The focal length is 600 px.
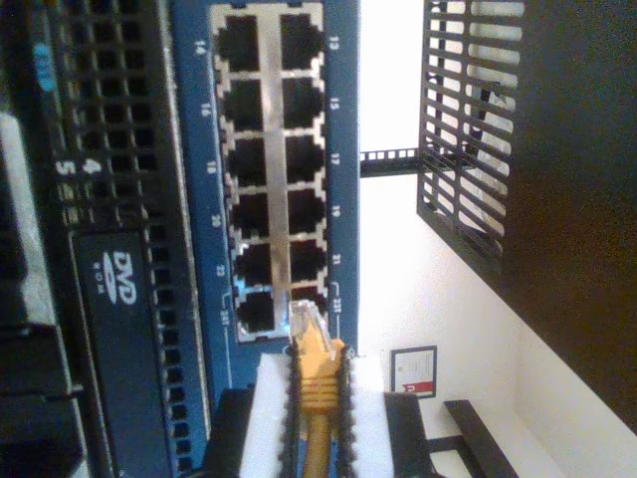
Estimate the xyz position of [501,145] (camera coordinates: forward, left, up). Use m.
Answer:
(0.411, -0.118, 0.061)

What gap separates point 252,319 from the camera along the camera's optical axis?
0.167 meters

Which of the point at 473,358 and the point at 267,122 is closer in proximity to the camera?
the point at 267,122

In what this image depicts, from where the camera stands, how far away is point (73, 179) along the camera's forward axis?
13.4cm

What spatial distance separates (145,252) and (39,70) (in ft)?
0.147

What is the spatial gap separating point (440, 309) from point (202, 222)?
297.4 centimetres

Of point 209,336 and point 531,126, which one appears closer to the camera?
point 209,336

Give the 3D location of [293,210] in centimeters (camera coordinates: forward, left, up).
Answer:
(15.8, 0.9, 0.7)

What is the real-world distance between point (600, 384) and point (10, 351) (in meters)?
0.286

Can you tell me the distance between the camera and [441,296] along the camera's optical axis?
9.887 feet

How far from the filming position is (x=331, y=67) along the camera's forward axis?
0.480 ft

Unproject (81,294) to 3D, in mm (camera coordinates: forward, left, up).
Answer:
(143, 57, -13)

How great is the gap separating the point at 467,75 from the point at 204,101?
1.166 feet

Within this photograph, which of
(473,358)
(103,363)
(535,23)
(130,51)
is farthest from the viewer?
(473,358)

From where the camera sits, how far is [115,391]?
0.505 feet

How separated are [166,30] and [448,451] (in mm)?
3558

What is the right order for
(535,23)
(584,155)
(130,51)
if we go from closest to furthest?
(130,51)
(584,155)
(535,23)

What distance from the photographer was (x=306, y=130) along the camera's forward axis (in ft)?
0.495

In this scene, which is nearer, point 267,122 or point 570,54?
point 267,122

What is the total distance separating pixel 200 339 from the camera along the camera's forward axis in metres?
0.161

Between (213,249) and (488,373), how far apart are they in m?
3.372

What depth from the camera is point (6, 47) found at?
12.1 cm

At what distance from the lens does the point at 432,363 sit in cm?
324.3
